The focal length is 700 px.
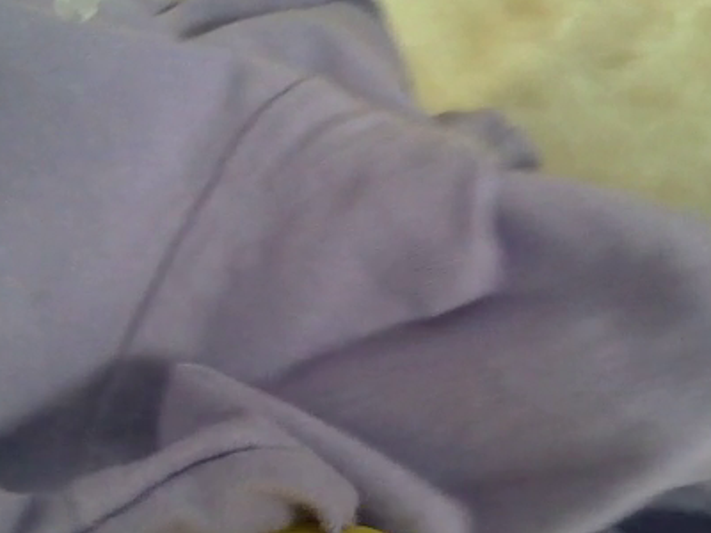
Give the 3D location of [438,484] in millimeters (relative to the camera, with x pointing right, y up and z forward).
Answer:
(11, -30, 96)

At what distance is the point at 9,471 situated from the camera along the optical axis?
91 millimetres

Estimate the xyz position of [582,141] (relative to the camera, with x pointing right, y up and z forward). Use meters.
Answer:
(0.079, 0.043, 0.250)

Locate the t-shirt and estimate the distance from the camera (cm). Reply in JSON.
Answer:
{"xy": [127, 231], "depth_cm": 10.5}

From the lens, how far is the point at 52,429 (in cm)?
9.5

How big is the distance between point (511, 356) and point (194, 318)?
48 mm

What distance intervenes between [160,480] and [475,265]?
5.4cm

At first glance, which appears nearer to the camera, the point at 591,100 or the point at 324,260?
the point at 324,260

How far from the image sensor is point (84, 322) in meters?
0.100

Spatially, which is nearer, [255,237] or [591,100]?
[255,237]

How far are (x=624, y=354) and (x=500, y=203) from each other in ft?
0.094

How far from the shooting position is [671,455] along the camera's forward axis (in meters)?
0.084

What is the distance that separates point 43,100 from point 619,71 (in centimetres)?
22.9

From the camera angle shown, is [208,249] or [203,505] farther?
[208,249]

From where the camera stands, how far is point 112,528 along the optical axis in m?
0.077

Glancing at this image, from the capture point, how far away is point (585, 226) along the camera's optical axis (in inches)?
3.88

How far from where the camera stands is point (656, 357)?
0.090m

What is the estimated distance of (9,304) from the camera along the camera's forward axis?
9.3 centimetres
